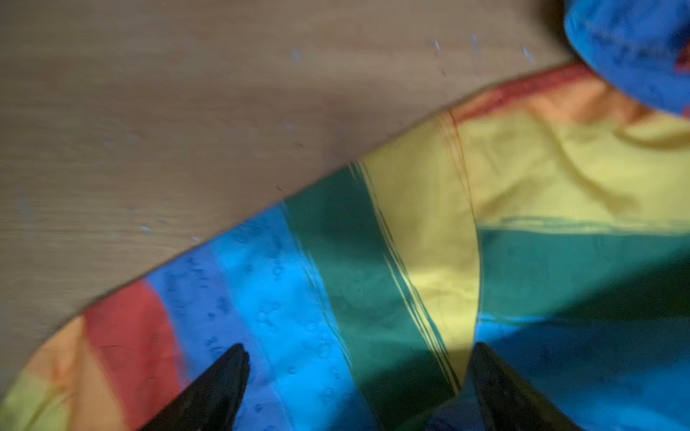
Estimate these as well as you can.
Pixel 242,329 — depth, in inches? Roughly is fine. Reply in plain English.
From the viewpoint of this photo, pixel 242,329 is 6 inches away.
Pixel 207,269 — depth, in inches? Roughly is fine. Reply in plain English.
From the viewpoint of this photo, pixel 207,269 is 6 inches away.
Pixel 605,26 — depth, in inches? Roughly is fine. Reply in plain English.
From the viewpoint of this photo, pixel 605,26 is 5 inches away.
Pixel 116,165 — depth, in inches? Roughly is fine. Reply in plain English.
From the viewpoint of this photo, pixel 116,165 is 7 inches away.
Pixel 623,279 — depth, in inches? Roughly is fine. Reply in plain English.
From the viewpoint of this photo, pixel 623,279 is 5 inches away.
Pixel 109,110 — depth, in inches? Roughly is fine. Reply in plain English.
From the viewpoint of this photo, pixel 109,110 is 7 inches away.
